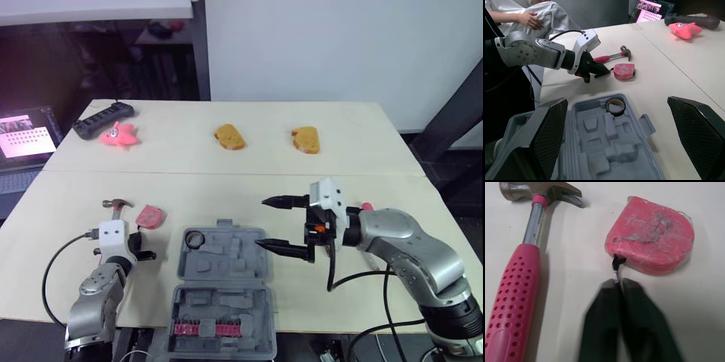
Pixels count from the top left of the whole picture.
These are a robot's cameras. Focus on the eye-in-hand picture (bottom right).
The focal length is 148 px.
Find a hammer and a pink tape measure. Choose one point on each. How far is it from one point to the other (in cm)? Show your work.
Hammer: pixel (518, 291), depth ≈ 8.6 cm
Pink tape measure: pixel (651, 238), depth ≈ 10.0 cm
Gap in the image plane ≈ 8.9 cm
Depth gap = 10.0 - 8.6 = 1.4 cm
Total distance = sqrt(gap in the image plane^2 + depth gap^2) = sqrt(8.9^2 + 1.4^2) = 9.0 cm
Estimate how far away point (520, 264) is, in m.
0.09
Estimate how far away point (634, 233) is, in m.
0.10
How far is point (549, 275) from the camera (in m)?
0.10
